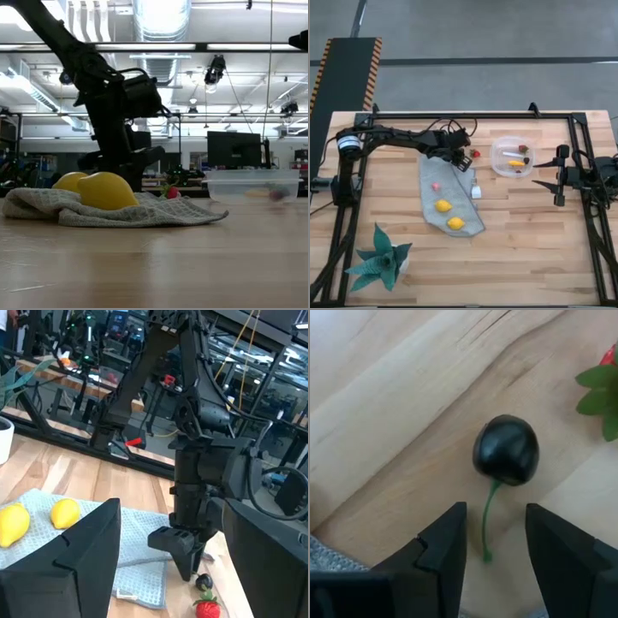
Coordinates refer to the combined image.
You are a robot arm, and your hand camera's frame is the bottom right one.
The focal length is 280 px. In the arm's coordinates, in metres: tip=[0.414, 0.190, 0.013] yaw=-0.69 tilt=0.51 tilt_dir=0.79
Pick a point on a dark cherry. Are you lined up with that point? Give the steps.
Dark cherry: at (507, 449)
Going straight down, the gripper lands at: (496, 514)
Gap right in the picture ≈ 0.002 m
Gap up in the picture ≈ 0.023 m
Picture right, in the arm's axes = (cos(yaw), sin(yaw)) = (cos(-0.69), sin(-0.69)) = (0.771, -0.637)
Picture up, in the arm's axes = (-sin(yaw), cos(yaw)) = (0.637, 0.771)
Move = gap right × picture right + gap up × picture up = 0.002 × (0.771, -0.637) + 0.023 × (0.637, 0.771) = (0.016, 0.016) m
New position = tip + move = (0.414, 0.190) + (0.016, 0.016) = (0.430, 0.206) m
Length of the move = √(0.016² + 0.016²) = 0.023 m
Lined up (within 0.02 m)? 0.023 ≥ 0.02, so no
